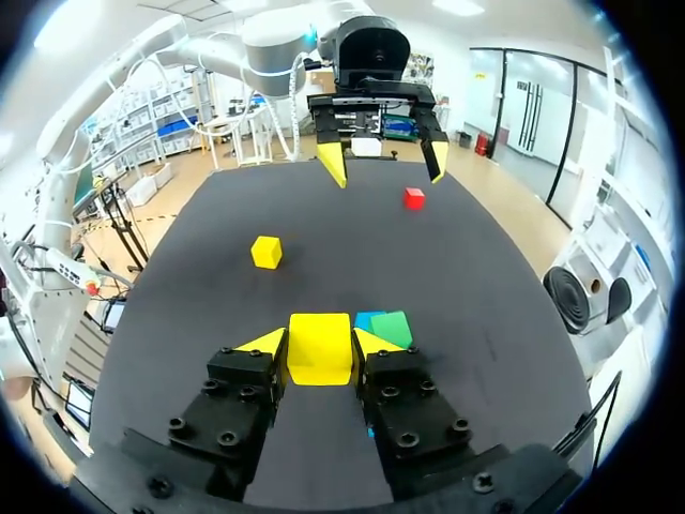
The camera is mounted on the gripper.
Looking at this photo, what's the depth of pixel (390, 138)? Tell me briefly.
It's roughly 349.6 cm from the lens.
Which one is farther, camera-wise: pixel (191, 111) or pixel (432, 331)? Tell me briefly.
The farther one is pixel (191, 111).
Depth ordering question: pixel (289, 412) in front of pixel (452, 345) relative to the camera?
yes
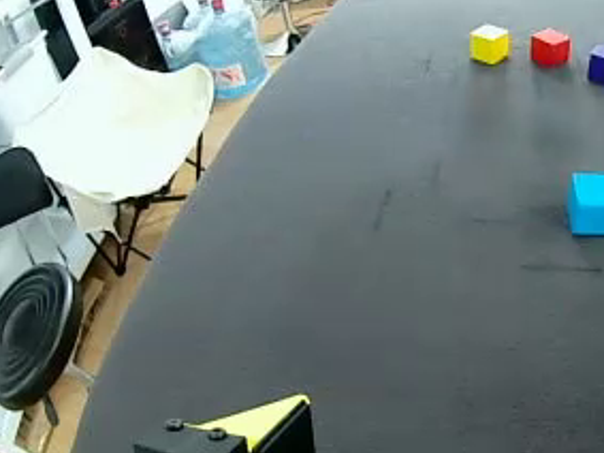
Looking at this photo, what's the depth of pixel (122, 150)? Tell me briefly.
It's roughly 129.4 cm from the lens.
Which one is farther, camera-wise: pixel (500, 118) or pixel (415, 321)? Tell me briefly.
The farther one is pixel (500, 118).
Depth ordering question: pixel (519, 342) in front of pixel (408, 186) relative to the camera?
yes
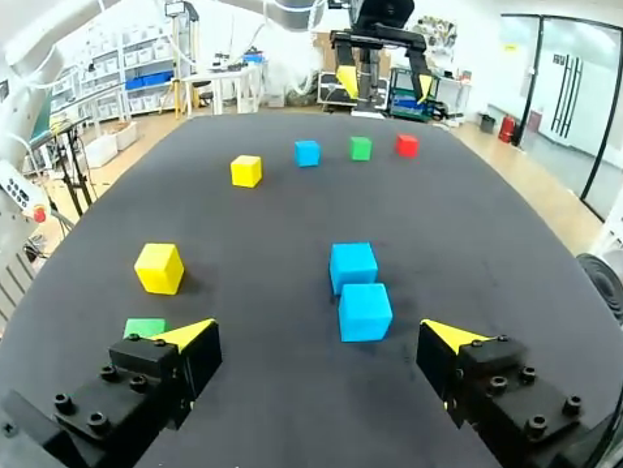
Looking at this photo, what's the depth of pixel (368, 61)? Tell me briefly.
It's roughly 208.1 cm from the lens.
Which one is farther, camera-wise: pixel (402, 224) or pixel (541, 200)? Tell me briefly.
The farther one is pixel (541, 200).
Depth ordering question: pixel (245, 151) in front of pixel (280, 424) relative to the camera?
no
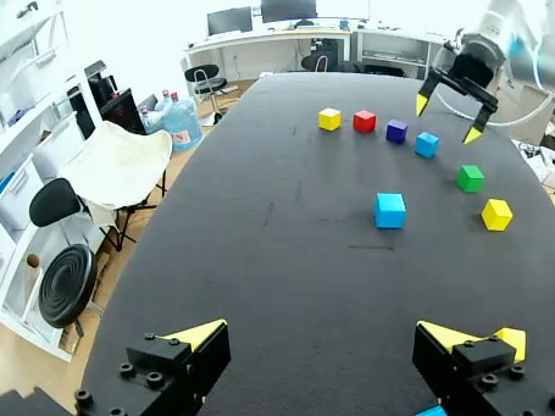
Looking at this photo, what's the depth of pixel (354, 305)? Tell me briefly.
It's roughly 22.5 cm from the lens.
Which one is farther, camera-wise: pixel (425, 294) or pixel (171, 295)? Tell me briefly.
The farther one is pixel (171, 295).
Depth ordering question: pixel (131, 210) in front of pixel (370, 56) relative to the camera?
yes
